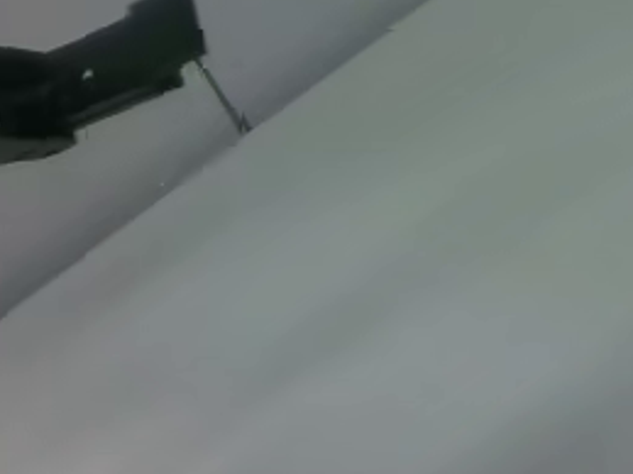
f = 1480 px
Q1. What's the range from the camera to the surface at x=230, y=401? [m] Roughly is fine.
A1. 0.66

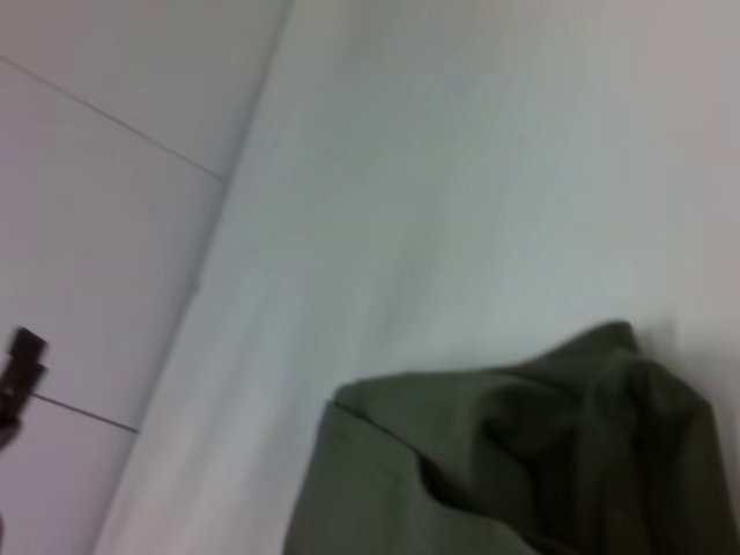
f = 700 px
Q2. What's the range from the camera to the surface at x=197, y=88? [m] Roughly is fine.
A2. 1.10

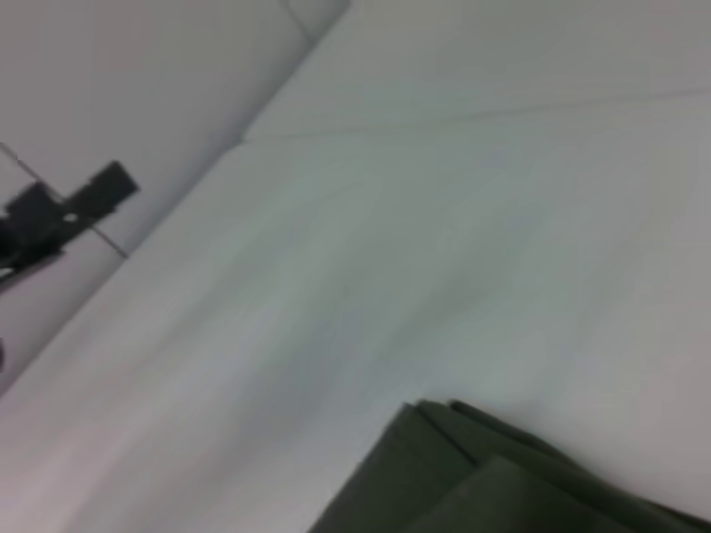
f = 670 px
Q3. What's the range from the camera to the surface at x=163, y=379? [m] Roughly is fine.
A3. 0.55

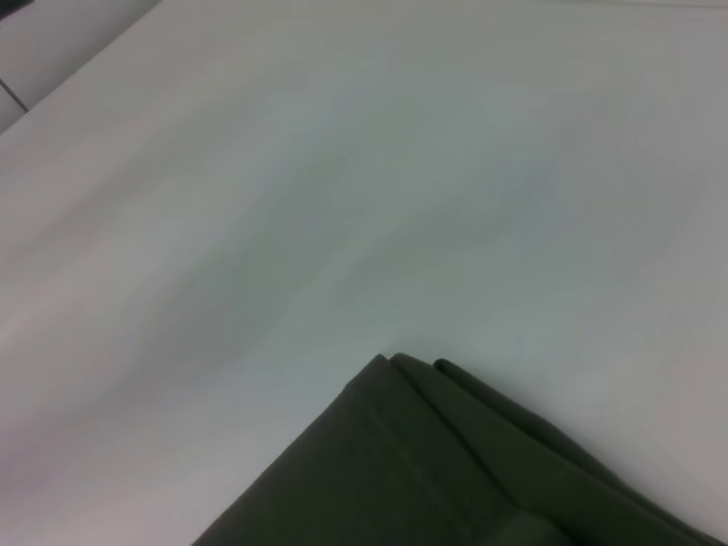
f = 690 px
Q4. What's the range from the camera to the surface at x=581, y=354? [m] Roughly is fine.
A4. 0.25

